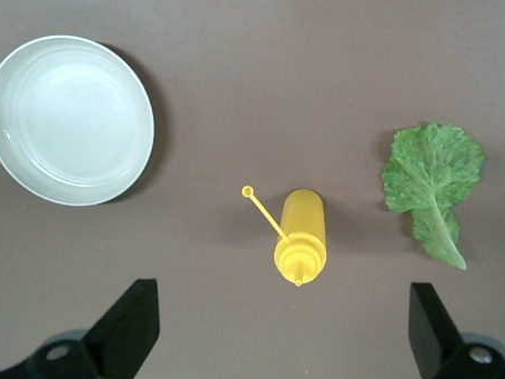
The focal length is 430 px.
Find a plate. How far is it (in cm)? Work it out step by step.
Position in the image: (70, 122)
Opposite edges: (6, 57), (132, 183)
Size in the image = √((132 - 6)² + (183 - 57)²) = 178 px
Physical size ≈ 20.1 cm
Depth = focal length × physical size / size in the image = 430 × 20.1 / 178 = 48.6 cm
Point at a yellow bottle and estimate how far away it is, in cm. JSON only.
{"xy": [299, 255], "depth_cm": 37.8}
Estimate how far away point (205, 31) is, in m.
0.495
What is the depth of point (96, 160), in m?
0.521
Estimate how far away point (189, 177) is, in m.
0.527
